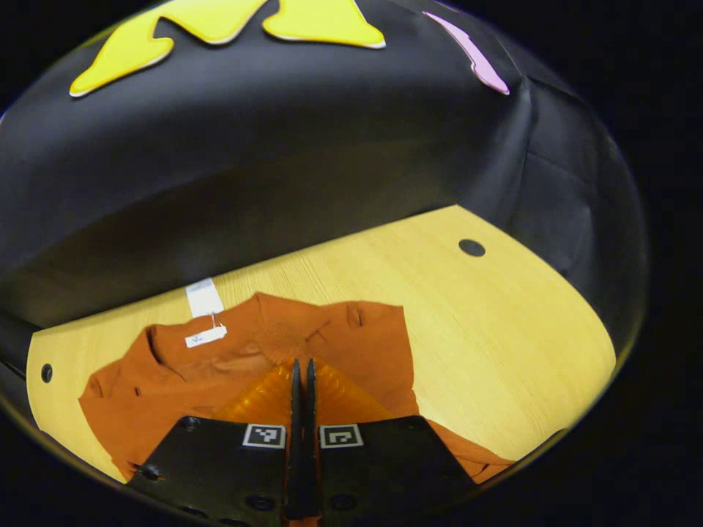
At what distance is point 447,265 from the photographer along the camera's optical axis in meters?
0.38

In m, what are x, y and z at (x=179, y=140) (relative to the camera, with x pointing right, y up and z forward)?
(-0.170, 0.151, 0.162)

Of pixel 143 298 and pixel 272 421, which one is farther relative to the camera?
pixel 143 298

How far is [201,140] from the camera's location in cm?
17.7

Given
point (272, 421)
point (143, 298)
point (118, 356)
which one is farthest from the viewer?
point (143, 298)

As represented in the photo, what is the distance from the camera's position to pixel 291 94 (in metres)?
0.19

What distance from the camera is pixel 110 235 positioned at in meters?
0.17

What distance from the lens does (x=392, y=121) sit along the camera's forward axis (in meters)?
0.28

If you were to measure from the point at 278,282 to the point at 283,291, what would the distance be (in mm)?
23

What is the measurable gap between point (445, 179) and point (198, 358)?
0.54m

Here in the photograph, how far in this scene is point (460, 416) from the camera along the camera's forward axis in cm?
18.6

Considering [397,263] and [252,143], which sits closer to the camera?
[252,143]

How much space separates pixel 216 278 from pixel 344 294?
0.21 metres

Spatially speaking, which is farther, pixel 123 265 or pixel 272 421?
pixel 123 265

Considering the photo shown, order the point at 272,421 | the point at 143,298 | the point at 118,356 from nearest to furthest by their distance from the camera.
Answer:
the point at 272,421, the point at 118,356, the point at 143,298

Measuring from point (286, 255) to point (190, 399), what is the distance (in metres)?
0.29

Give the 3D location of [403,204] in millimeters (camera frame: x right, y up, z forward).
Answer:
(99, 124, 419)

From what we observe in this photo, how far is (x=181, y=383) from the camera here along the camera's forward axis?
17.9cm

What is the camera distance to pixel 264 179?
0.26m

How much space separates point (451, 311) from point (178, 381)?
0.36m

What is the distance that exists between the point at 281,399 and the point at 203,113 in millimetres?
284

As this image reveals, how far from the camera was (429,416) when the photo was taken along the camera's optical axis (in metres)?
0.19

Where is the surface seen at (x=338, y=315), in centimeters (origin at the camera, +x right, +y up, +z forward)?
(-1.5, -7.2, 28.2)
